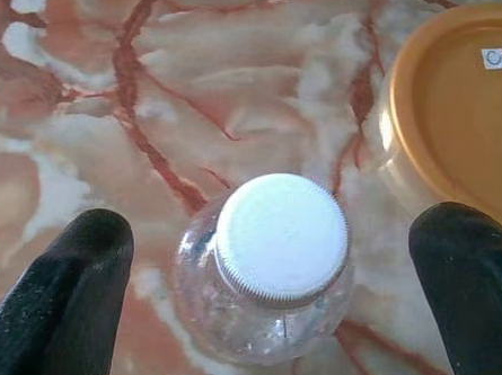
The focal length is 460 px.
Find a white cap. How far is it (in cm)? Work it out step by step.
Location: (282, 237)
Edges: (225, 205), (339, 270)
Size in the image = √((339 − 225)² + (270 − 205)²) = 131 px
Actual size ≈ 2.9 cm
Depth = focal length × actual size / size in the image = 460 × 2.9 / 131 = 10.2 cm
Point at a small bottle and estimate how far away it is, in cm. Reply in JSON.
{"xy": [263, 274], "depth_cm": 9.6}
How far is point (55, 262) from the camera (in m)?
0.073
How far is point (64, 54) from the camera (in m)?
0.275
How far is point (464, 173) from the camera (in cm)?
20.1
